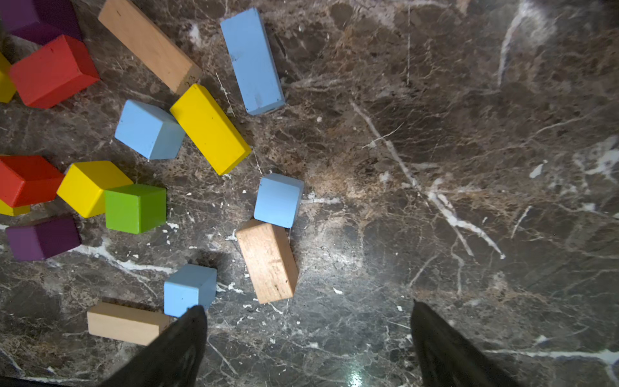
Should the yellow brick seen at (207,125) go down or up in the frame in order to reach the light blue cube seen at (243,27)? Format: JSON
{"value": "up"}
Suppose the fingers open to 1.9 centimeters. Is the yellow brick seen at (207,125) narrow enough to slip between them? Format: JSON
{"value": false}
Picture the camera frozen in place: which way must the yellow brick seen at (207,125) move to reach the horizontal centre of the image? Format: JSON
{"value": "right"}
